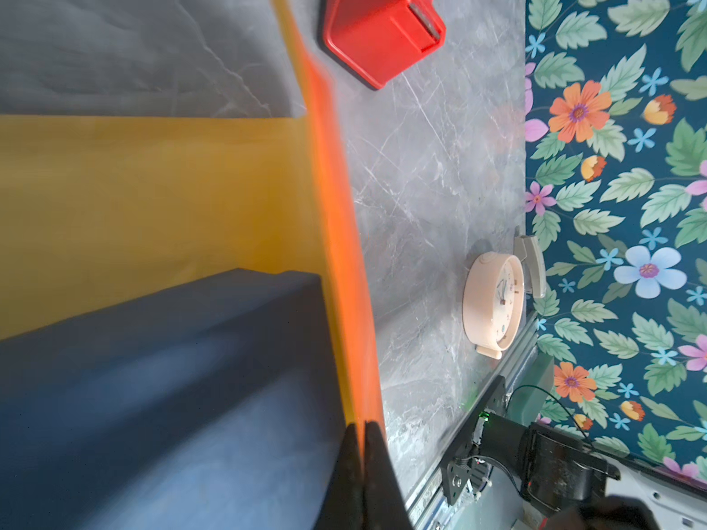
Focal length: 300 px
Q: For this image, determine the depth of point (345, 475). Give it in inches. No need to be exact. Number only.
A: 3
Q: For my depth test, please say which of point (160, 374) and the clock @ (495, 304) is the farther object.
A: clock @ (495, 304)
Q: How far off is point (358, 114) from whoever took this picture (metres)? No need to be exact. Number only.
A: 0.23
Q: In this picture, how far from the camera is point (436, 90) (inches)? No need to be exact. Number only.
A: 12
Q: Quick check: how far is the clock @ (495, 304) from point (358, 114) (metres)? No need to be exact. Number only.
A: 0.29
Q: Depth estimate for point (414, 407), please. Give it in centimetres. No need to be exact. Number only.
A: 32
